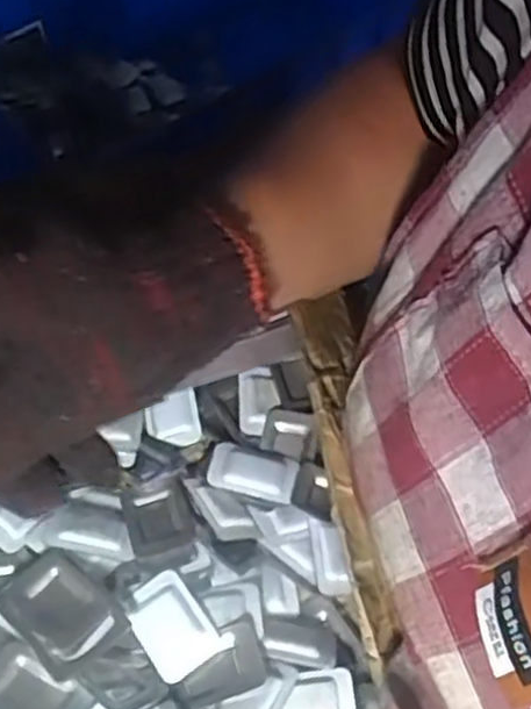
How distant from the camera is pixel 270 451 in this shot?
1.276ft

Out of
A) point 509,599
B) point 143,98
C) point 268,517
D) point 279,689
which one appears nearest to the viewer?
point 509,599

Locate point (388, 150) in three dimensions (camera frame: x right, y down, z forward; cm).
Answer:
(5.4, -9.0, 37.9)

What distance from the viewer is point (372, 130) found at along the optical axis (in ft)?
1.27

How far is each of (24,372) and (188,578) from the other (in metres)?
0.12

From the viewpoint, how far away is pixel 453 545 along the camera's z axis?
0.28m

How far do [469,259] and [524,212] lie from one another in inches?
0.87

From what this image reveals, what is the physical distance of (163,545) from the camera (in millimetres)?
347

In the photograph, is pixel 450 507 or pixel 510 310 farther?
pixel 450 507

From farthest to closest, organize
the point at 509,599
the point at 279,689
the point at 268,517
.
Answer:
the point at 268,517
the point at 279,689
the point at 509,599

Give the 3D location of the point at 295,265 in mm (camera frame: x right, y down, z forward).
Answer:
(12, -35, 340)

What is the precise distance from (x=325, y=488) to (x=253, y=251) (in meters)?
0.13

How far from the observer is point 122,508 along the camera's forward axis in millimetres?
365

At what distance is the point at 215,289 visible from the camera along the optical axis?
291mm

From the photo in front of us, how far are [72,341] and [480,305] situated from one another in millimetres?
126

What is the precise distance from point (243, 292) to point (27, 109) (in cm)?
53.9

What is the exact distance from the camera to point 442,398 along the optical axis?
0.27 m

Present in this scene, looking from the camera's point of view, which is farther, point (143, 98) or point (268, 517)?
point (143, 98)

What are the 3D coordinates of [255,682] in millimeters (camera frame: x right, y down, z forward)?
(-4, 124, 312)

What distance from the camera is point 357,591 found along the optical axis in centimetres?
34.1

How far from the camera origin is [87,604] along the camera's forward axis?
1.069 ft

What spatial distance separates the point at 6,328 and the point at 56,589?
0.12 m

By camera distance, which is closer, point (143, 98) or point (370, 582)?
point (370, 582)
